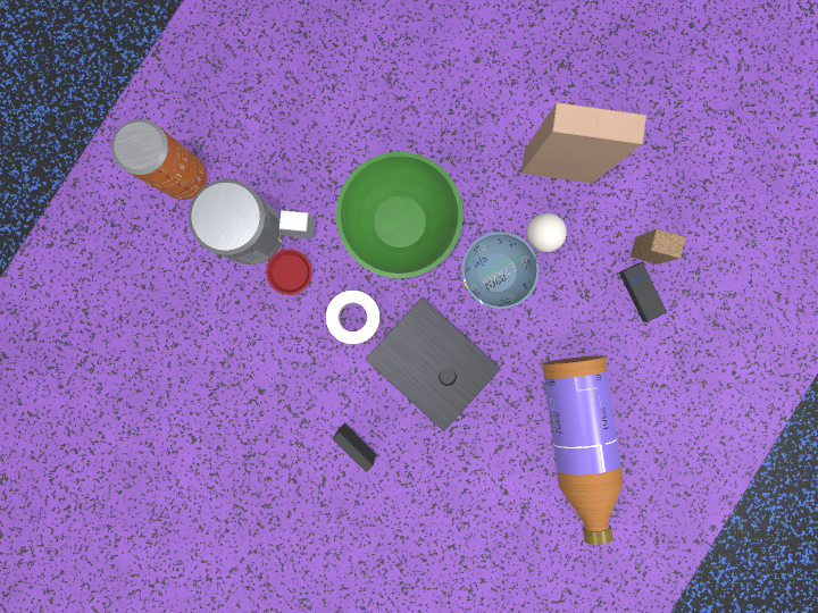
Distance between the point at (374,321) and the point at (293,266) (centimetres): 11.2
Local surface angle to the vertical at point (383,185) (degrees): 46
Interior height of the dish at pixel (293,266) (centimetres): 0.7
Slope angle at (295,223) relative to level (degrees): 0
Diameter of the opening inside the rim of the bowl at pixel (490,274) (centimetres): 7.8
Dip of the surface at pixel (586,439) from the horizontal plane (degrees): 10
